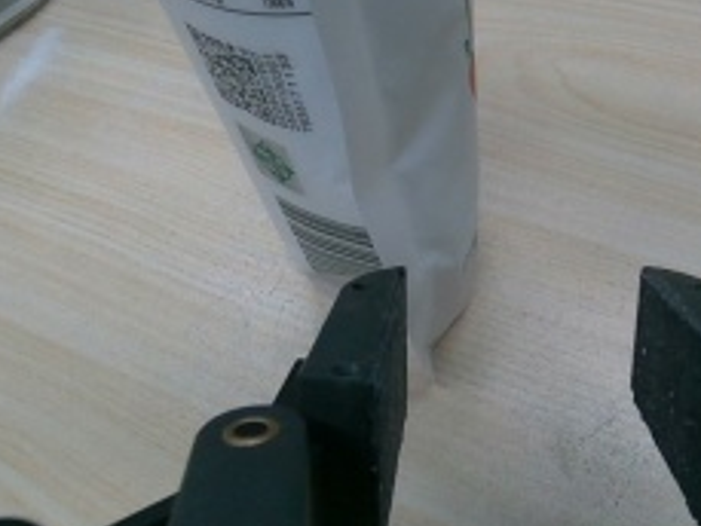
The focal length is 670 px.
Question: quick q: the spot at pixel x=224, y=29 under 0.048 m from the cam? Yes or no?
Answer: no

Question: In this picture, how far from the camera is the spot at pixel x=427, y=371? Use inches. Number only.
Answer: 6.1

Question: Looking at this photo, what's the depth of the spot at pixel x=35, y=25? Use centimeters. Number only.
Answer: 28.6

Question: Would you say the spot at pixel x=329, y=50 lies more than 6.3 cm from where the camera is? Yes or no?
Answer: yes

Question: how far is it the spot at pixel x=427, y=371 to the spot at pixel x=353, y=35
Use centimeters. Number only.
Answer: 8.6

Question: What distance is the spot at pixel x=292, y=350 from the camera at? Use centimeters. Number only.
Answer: 16.6

